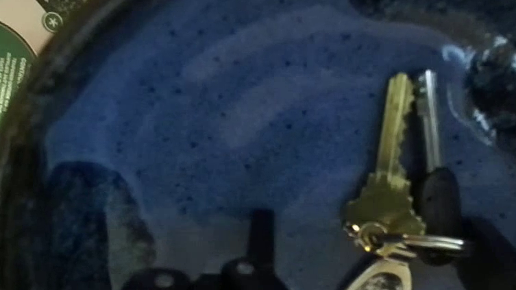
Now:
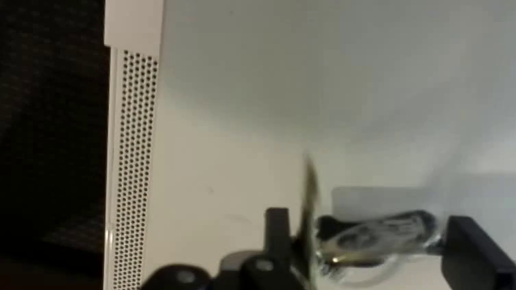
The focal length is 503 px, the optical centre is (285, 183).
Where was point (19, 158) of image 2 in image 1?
out of view
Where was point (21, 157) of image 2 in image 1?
out of view
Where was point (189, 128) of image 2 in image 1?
out of view
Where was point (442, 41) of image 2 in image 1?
out of view
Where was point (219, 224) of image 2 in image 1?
out of view
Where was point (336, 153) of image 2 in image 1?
out of view
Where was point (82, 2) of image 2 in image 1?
out of view
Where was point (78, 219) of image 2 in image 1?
out of view
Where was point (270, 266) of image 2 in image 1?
on the gripper
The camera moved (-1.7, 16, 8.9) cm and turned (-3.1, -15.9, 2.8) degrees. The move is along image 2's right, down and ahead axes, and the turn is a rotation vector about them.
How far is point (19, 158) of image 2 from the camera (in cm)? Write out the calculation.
Same point in image 1: out of view, so can't triangulate
Depth ~ 120.1 cm
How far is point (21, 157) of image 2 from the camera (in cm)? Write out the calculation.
Same point in image 1: out of view, so can't triangulate
Depth ~ 119.8 cm
